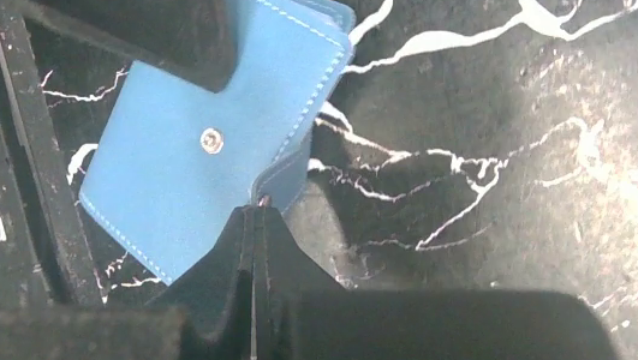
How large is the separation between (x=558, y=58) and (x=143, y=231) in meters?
0.151

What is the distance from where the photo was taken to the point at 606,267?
170mm

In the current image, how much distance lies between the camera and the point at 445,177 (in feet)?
0.595

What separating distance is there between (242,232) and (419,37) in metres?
0.100

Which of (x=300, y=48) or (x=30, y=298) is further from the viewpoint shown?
(x=30, y=298)

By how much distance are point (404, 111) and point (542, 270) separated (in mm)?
67

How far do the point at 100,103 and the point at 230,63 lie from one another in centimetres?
9.1

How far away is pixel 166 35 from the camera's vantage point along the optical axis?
140mm

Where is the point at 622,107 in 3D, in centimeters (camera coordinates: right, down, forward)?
(9.0, -2.2, 16.4)

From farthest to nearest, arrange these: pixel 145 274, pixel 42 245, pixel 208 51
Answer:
1. pixel 42 245
2. pixel 145 274
3. pixel 208 51

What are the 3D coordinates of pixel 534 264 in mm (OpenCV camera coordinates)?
(68, 27, 176)

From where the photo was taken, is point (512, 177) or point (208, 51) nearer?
point (208, 51)

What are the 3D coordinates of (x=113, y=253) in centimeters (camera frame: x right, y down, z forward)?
(-9.3, 3.3, 22.8)

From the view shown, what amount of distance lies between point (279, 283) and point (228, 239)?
0.093ft

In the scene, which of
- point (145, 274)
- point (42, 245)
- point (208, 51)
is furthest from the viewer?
point (42, 245)

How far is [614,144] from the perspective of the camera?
0.543ft

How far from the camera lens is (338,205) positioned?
19.4 centimetres

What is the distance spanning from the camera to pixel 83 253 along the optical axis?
0.236m

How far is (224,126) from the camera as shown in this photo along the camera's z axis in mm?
170

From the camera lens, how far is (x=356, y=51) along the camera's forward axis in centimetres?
18.6

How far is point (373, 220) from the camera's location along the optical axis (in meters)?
0.190

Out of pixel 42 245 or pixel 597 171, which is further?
pixel 42 245
